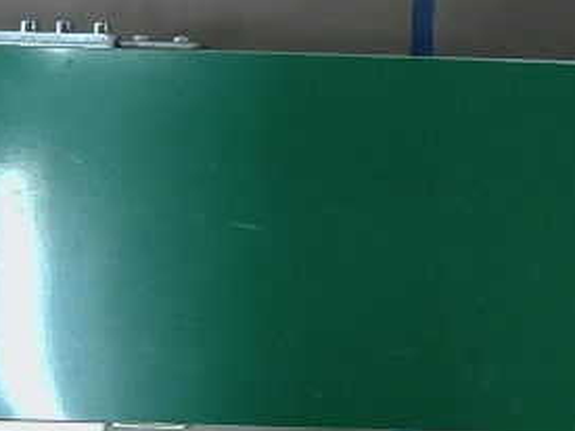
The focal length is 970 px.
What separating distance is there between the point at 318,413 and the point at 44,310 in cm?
11.8

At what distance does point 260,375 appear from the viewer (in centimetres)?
39.4

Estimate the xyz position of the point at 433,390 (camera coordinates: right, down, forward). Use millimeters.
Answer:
(59, 70, 399)

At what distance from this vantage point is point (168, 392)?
0.392m

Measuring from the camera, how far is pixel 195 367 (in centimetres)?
39.2

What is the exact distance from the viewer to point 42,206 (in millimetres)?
379

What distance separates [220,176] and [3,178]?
0.086 metres

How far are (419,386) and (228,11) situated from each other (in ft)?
0.609

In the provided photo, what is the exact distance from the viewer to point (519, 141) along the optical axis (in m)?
0.389

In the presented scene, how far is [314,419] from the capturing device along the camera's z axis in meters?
0.397

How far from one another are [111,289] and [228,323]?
4.9 cm

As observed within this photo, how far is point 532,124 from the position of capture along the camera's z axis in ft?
1.273

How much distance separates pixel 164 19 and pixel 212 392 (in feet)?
0.556

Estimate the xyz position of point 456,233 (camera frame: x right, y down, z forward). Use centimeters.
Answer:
(6.7, 0.7, 39.2)

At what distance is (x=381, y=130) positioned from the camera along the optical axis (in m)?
0.384

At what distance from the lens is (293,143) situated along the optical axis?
15.06 inches

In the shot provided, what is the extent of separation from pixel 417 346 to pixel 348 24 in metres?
0.150

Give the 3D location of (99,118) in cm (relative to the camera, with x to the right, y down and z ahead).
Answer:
(-7.4, -3.8, 37.6)
